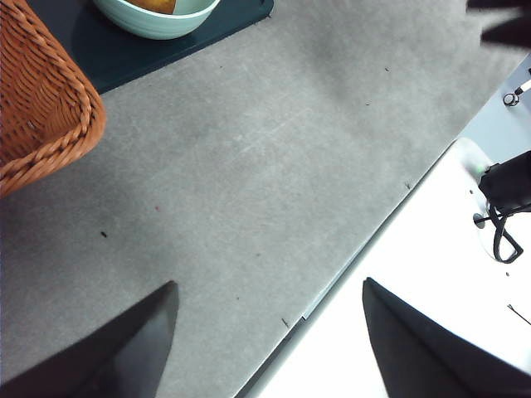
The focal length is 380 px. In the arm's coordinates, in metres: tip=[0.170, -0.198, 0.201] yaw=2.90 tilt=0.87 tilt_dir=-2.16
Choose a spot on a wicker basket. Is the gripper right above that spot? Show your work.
Wicker basket: pixel (52, 112)
Going straight down, the gripper lands at: (179, 340)
Offset right in the image ≈ -0.108 m
Offset up in the image ≈ 0.137 m
Image right, in the arm's axes = (cos(yaw), sin(yaw)) = (cos(2.90), sin(2.90)) = (-0.971, 0.239)
Image up, in the arm's axes = (-sin(yaw), cos(yaw)) = (-0.239, -0.971)
Move = offset right × image right + offset up × image up = -0.108 × (-0.971, 0.239) + 0.137 × (-0.239, -0.971) = (0.072, -0.159) m
New position = tip + move = (0.170, -0.198) + (0.072, -0.159) = (0.242, -0.357) m
Length of the move = √(0.072² + (-0.159)²) = 0.175 m
Lined up (within 0.02 m)? 0.175 ≥ 0.02, so no
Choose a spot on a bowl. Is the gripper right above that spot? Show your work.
Bowl: pixel (146, 24)
Going straight down, the gripper lands at: (179, 340)
Offset right in the image ≈ -0.061 m
Offset up in the image ≈ 0.240 m
Image right, in the arm's axes = (cos(yaw), sin(yaw)) = (cos(2.90), sin(2.90)) = (-0.971, 0.239)
Image up, in the arm's axes = (-sin(yaw), cos(yaw)) = (-0.239, -0.971)
Move = offset right × image right + offset up × image up = -0.061 × (-0.971, 0.239) + 0.240 × (-0.239, -0.971) = (0.002, -0.248) m
New position = tip + move = (0.170, -0.198) + (0.002, -0.248) = (0.172, -0.446) m
Length of the move = √(0.002² + (-0.248)²) = 0.248 m
Lined up (within 0.02 m)? 0.248 ≥ 0.02, so no
